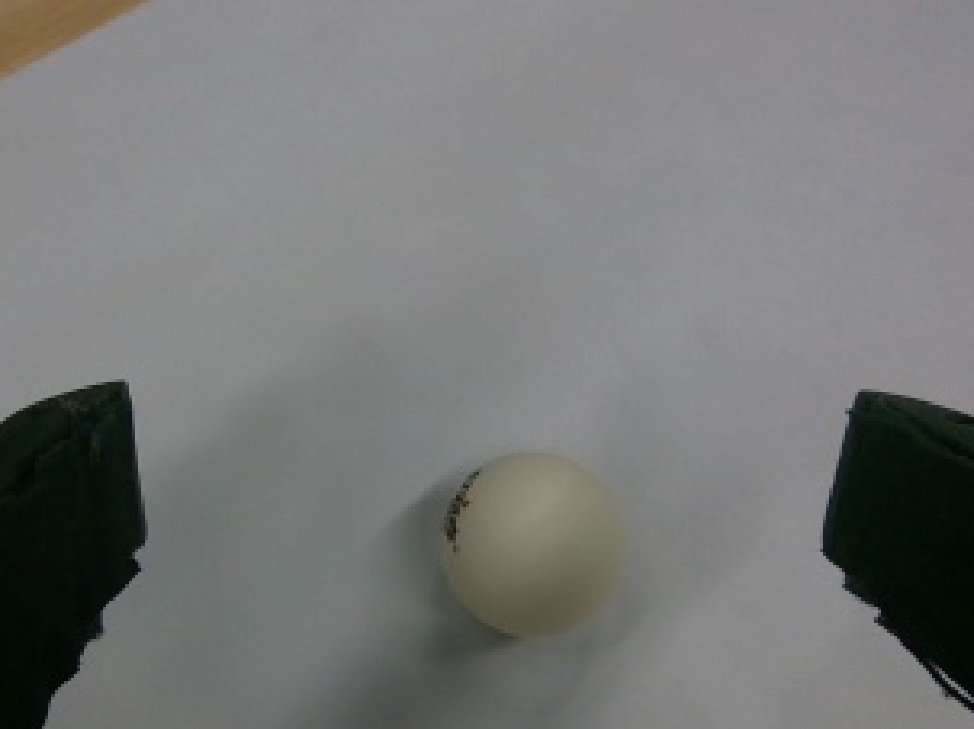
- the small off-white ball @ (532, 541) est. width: 39mm
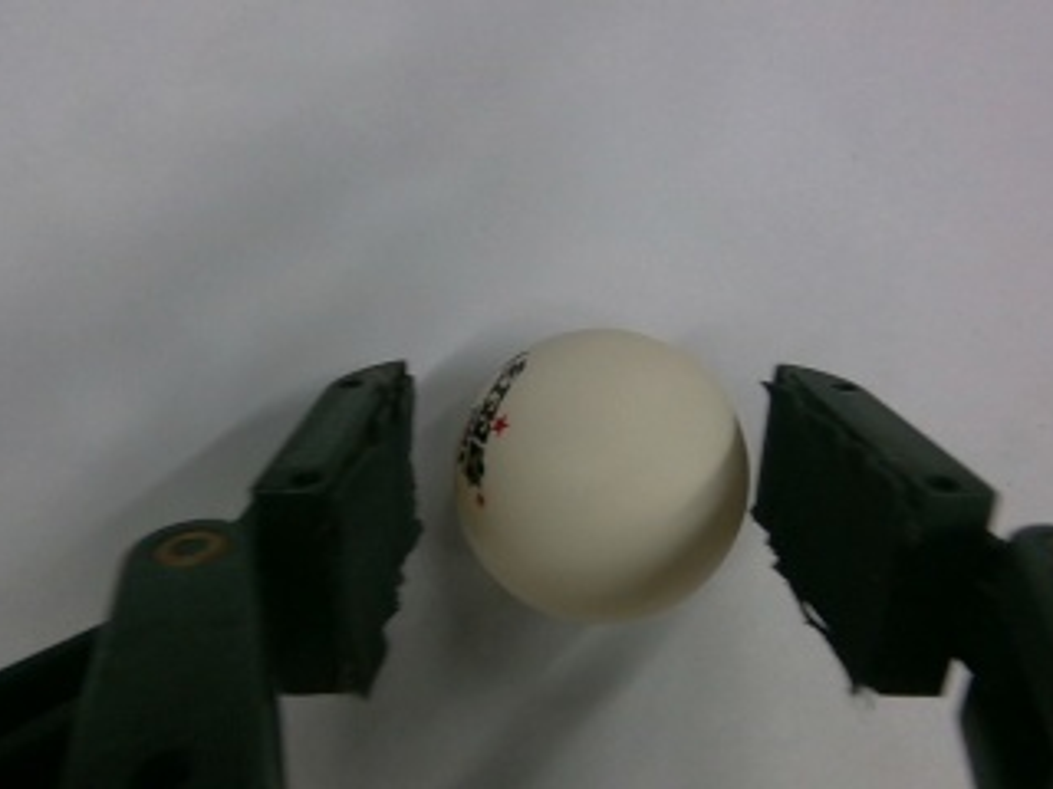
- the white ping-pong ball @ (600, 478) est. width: 33mm
